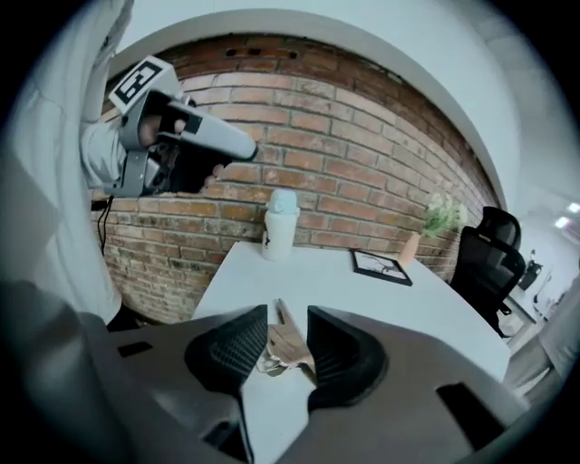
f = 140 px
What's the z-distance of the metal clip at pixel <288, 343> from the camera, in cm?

The depth is 17.0 centimetres.

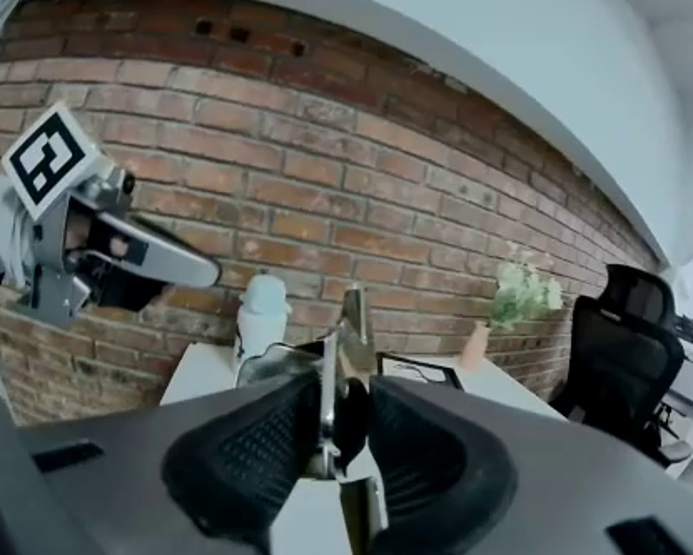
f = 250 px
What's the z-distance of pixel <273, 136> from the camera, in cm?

The depth is 40.9 centimetres.

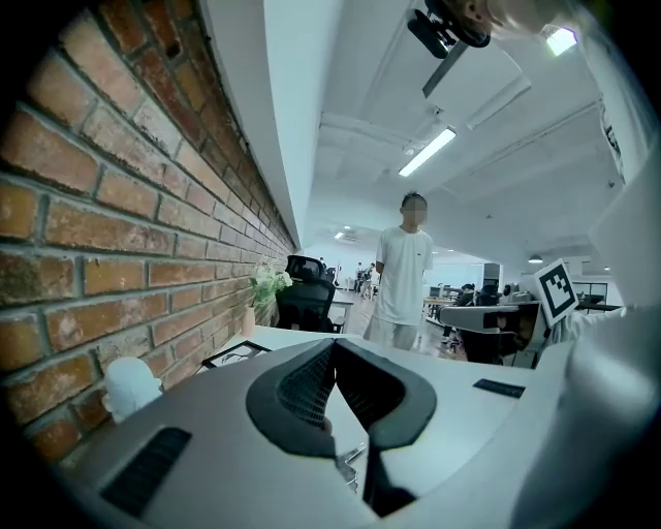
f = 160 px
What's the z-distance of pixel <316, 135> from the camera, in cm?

The depth is 152.0 centimetres.

